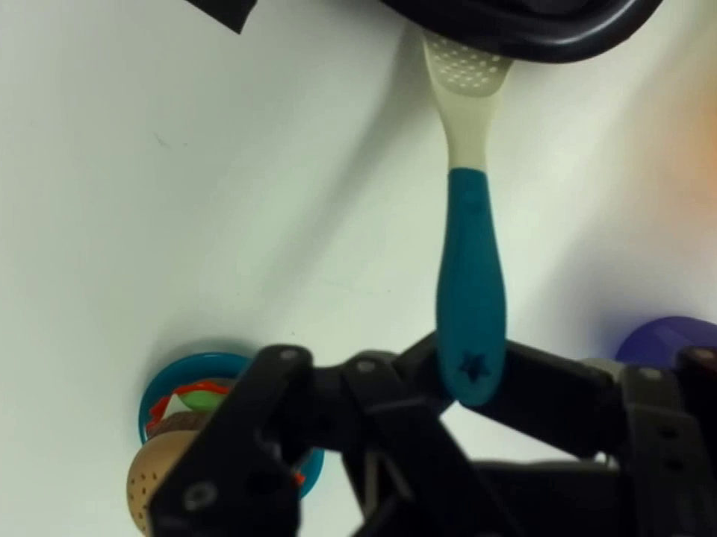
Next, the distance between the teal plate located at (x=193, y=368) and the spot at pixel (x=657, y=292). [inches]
8.7 in or so.
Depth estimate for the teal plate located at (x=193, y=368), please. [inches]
Its depth is about 10.7 in.
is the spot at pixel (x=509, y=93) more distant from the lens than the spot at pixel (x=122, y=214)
No
